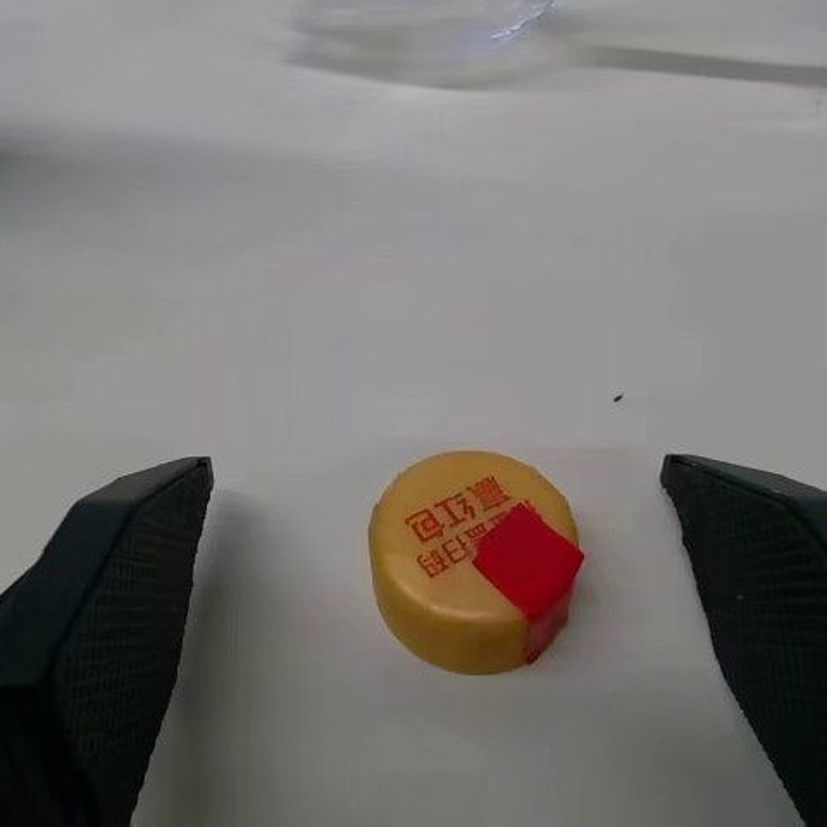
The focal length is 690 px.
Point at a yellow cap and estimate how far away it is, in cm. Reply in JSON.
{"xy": [443, 610], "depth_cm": 8.7}
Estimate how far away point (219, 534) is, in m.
0.109
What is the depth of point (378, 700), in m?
0.095
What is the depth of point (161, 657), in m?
0.078
